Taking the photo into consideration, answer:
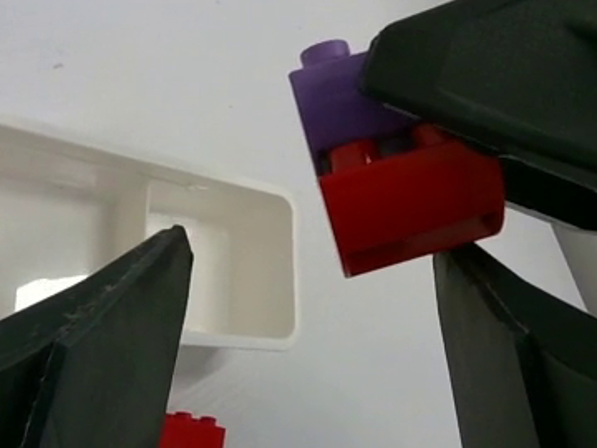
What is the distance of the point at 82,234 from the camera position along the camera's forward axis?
375mm

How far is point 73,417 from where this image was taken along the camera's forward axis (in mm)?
92

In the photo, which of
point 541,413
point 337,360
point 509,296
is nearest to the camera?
point 541,413

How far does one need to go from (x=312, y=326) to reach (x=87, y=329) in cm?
38.2

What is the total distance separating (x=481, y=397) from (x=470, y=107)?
0.047 meters

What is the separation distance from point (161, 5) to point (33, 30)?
99mm

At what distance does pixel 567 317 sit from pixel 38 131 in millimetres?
282

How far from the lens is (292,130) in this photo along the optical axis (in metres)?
0.508

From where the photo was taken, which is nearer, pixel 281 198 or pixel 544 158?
pixel 544 158

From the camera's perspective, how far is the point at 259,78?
500mm

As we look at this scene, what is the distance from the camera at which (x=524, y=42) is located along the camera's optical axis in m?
0.104

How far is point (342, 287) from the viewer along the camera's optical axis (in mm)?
499

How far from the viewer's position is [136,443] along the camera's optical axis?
0.120 m

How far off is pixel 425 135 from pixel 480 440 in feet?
0.172

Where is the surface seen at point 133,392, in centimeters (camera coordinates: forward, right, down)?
(11.7, -2.8, 2.9)

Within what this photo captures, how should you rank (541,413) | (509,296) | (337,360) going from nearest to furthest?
(541,413) → (509,296) → (337,360)

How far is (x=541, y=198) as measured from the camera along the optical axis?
17.6 centimetres

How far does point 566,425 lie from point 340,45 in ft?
0.240

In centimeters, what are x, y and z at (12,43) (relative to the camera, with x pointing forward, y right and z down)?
(37.9, -16.6, -10.5)

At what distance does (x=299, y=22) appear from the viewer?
548 millimetres

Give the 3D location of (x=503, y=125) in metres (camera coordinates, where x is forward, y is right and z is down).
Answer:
(0.104, 0.034, -0.016)

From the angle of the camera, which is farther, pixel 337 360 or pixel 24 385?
pixel 337 360
